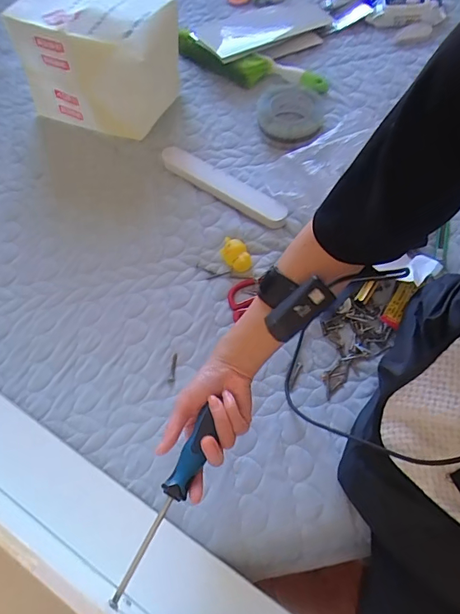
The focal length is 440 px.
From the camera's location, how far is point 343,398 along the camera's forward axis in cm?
58.6

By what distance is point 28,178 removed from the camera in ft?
2.587

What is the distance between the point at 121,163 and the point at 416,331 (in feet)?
1.871

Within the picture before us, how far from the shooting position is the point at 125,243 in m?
0.714

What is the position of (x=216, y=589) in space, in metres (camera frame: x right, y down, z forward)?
(-0.015, 0.301, 0.473)

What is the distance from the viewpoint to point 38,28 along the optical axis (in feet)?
2.340

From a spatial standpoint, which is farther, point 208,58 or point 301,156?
point 208,58

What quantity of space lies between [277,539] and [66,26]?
79.6 cm

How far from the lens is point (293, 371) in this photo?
604 millimetres

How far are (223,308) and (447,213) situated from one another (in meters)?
0.348

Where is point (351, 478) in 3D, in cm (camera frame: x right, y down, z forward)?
(13.4, 19.0, 49.1)

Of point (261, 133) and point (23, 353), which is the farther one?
point (261, 133)

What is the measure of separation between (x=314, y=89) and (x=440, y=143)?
0.603 m

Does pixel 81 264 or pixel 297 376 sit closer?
pixel 297 376

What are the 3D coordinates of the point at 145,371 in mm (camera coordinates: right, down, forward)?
(-115, 87, 601)

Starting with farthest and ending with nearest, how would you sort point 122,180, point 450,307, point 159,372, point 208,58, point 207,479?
point 208,58, point 122,180, point 159,372, point 207,479, point 450,307

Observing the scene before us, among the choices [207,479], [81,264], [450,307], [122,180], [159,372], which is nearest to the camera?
[450,307]

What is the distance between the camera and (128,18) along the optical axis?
715mm

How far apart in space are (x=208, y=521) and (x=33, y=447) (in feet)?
0.770

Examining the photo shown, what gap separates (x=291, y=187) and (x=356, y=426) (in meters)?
0.393

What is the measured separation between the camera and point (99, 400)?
1.913 feet

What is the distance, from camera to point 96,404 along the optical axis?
0.581 metres

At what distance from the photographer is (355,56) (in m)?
0.927
